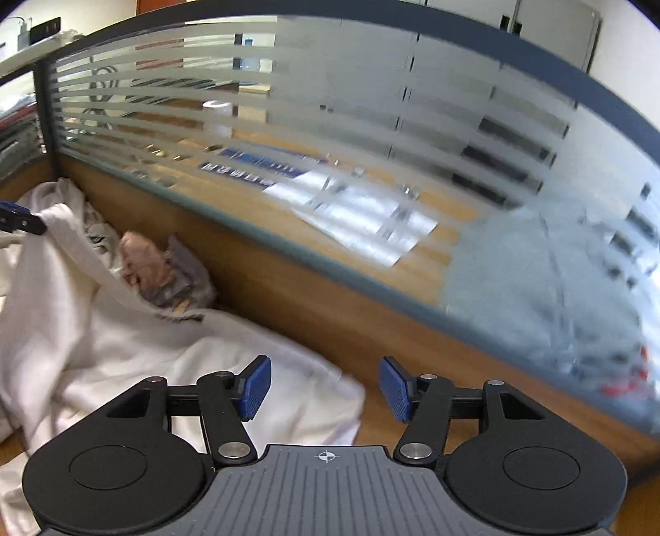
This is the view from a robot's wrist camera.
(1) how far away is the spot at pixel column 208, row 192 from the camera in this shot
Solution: It's roughly 12.0 in from the lens.
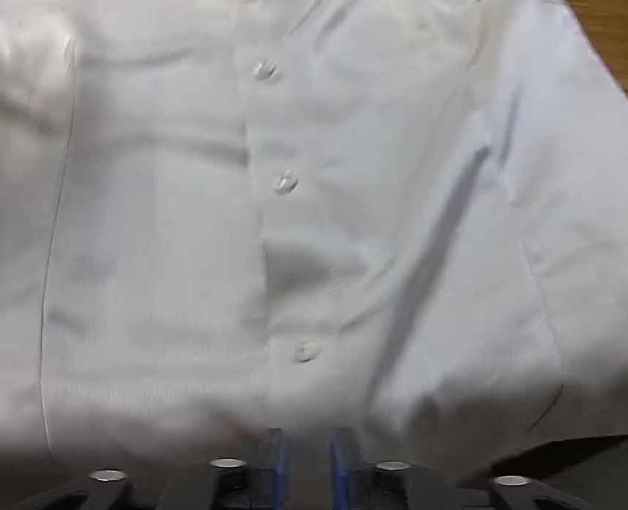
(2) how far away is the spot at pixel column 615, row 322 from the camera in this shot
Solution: It's roughly 9.4 in from the lens.
